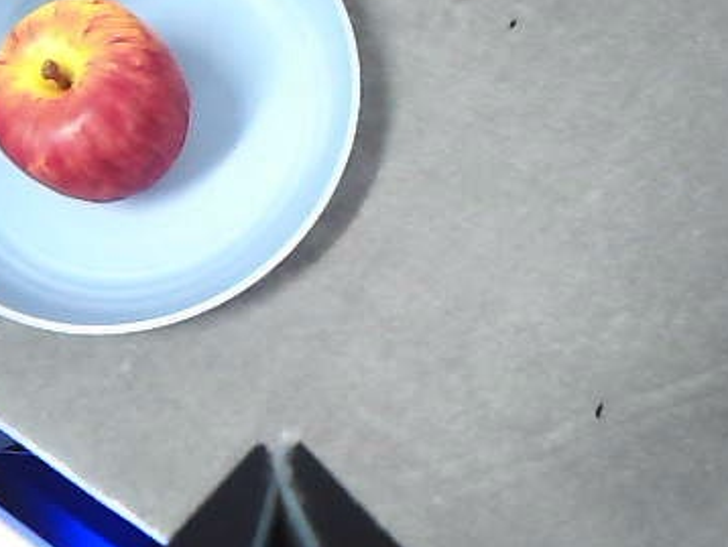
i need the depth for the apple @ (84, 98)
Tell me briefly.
The camera is 31.7 centimetres from the apple @ (84, 98).
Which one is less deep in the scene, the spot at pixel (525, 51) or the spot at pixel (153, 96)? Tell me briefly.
The spot at pixel (153, 96) is the nearer one.
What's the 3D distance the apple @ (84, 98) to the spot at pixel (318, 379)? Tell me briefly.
13.7 centimetres
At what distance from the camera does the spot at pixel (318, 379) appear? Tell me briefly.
Its depth is about 35.6 centimetres.
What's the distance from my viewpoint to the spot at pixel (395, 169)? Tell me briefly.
Looks like 37.9 centimetres.
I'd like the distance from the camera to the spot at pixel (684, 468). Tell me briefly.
Approximately 34.5 centimetres.
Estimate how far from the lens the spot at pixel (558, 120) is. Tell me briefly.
Its depth is about 38.2 centimetres.
